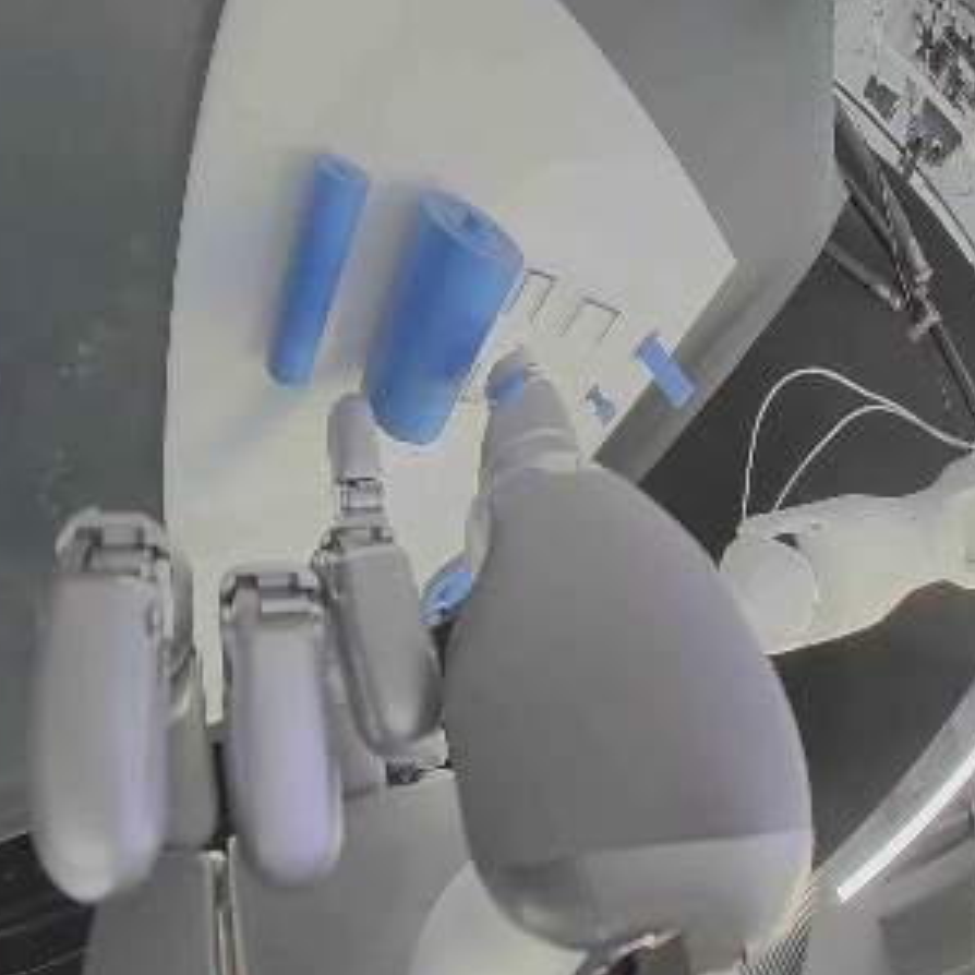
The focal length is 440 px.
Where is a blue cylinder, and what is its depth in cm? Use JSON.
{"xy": [338, 194], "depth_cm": 8.7}
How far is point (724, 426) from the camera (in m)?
0.664
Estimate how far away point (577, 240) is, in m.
0.171
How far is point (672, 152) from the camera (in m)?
0.163
